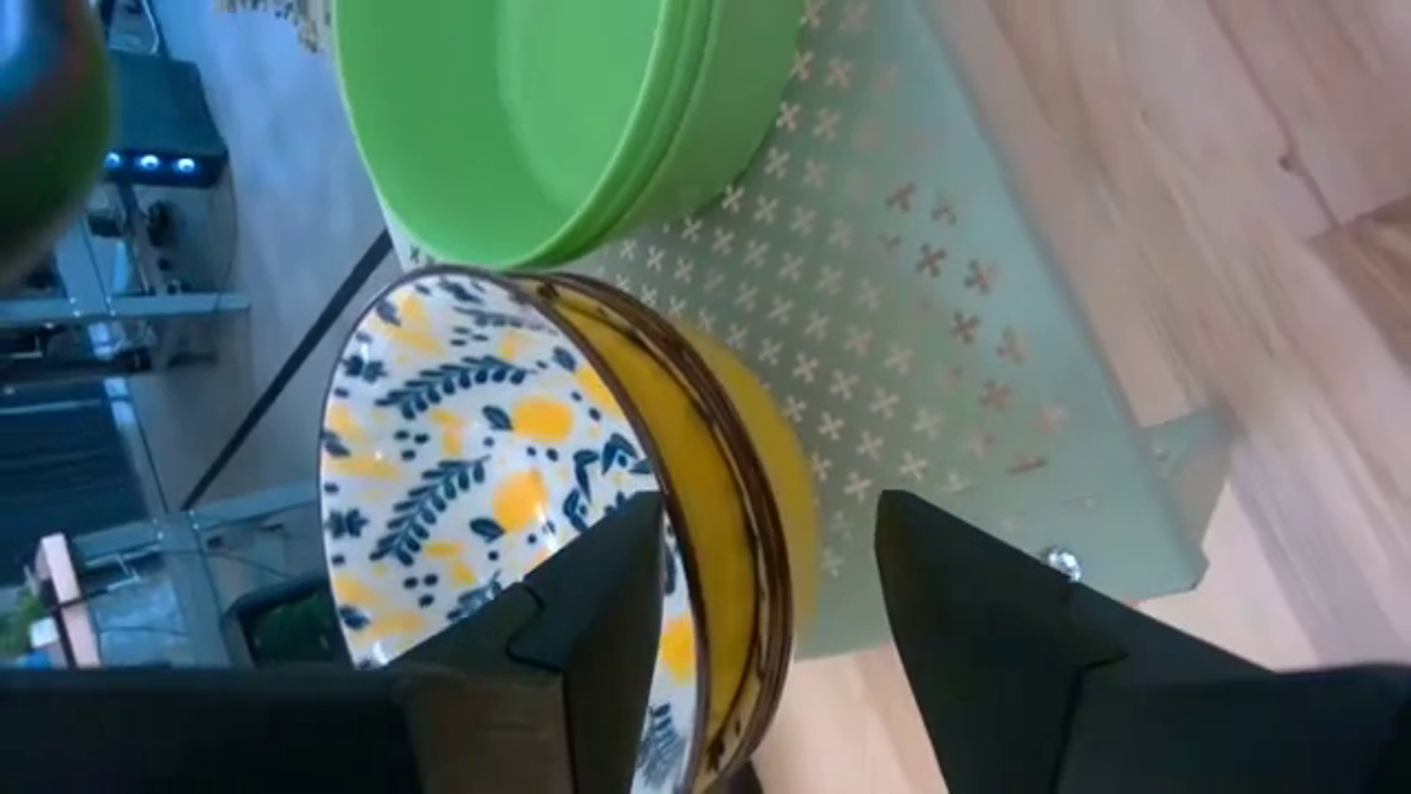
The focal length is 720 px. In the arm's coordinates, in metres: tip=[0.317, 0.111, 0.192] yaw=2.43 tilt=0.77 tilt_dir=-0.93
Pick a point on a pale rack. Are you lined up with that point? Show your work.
Pale rack: pixel (927, 331)
Spot straight below the gripper: (965, 446)
Offset right in the image ~ -0.010 m
Offset up in the image ~ 0.024 m
Image right, in the arm's axes = (cos(yaw), sin(yaw)) = (cos(2.43), sin(2.43)) = (-0.757, 0.653)
Image up, in the arm's axes = (-sin(yaw), cos(yaw)) = (-0.653, -0.757)
Move = offset right * image right + offset up * image up = -0.010 * (-0.757, 0.653) + 0.024 * (-0.653, -0.757) = (-0.008, -0.025) m
Target = tip + move = (0.317, 0.111) + (-0.008, -0.025) = (0.309, 0.086) m
Distance to move = sqrt((-0.008)**2 + (-0.025)**2) = 0.026 m
Lined up (within 0.02 m)? 0.026 >= 0.02, so no
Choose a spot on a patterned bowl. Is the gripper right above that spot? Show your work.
Patterned bowl: pixel (475, 519)
Spot straight below the gripper: (965, 446)
Offset right in the image ~ -0.103 m
Offset up in the image ~ -0.026 m
Image right, in the arm's axes = (cos(yaw), sin(yaw)) = (cos(2.43), sin(2.43)) = (-0.757, 0.653)
Image up, in the arm's axes = (-sin(yaw), cos(yaw)) = (-0.653, -0.757)
Move = offset right * image right + offset up * image up = -0.103 * (-0.757, 0.653) + (-0.026) * (-0.653, -0.757) = (0.095, -0.048) m
Target = tip + move = (0.317, 0.111) + (0.095, -0.048) = (0.412, 0.063) m
Distance to move = sqrt(0.095**2 + (-0.048)**2) = 0.106 m
Lined up (within 0.02 m)? 0.106 >= 0.02, so no
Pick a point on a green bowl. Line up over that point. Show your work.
Green bowl: pixel (563, 111)
Spot straight below the gripper: (965, 446)
Offset right in the image ~ -0.110 m
Offset up in the image ~ 0.081 m
Image right, in the arm's axes = (cos(yaw), sin(yaw)) = (cos(2.43), sin(2.43)) = (-0.757, 0.653)
Image up, in the arm's axes = (-sin(yaw), cos(yaw)) = (-0.653, -0.757)
Move = offset right * image right + offset up * image up = -0.110 * (-0.757, 0.653) + 0.081 * (-0.653, -0.757) = (0.030, -0.133) m
Target = tip + move = (0.317, 0.111) + (0.030, -0.133) = (0.347, -0.022) m
Distance to move = sqrt(0.030**2 + (-0.133)**2) = 0.136 m
Lined up to begin with (within 0.02 m)? 0.136 >= 0.02, so no
